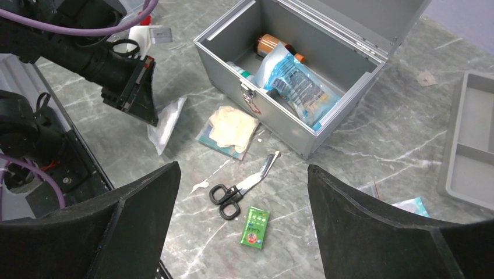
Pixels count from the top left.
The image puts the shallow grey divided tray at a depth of 0.413m.
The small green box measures 0.033m across.
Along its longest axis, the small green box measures 0.056m.
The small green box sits 0.398m from the camera.
